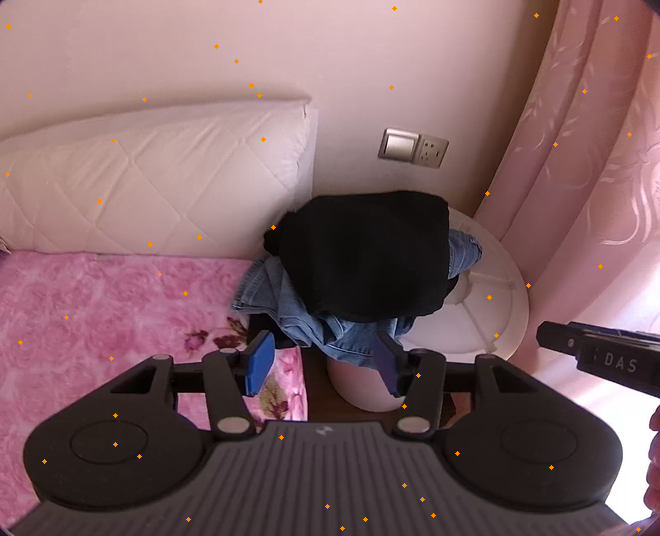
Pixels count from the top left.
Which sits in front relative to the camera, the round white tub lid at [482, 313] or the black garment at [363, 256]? black garment
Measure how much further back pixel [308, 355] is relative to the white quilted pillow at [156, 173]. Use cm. 60.8
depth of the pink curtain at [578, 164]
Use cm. 47.2
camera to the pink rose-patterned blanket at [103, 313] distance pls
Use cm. 49.7
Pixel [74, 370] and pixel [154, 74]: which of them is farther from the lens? pixel [154, 74]
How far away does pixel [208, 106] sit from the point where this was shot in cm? 50.6
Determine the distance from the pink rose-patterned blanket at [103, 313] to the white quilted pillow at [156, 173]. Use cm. 29.9
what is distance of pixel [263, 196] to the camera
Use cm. 58.6
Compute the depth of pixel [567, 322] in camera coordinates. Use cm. 52.8
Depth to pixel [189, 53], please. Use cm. 49.5
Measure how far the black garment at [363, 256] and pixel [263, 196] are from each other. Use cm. 22.6
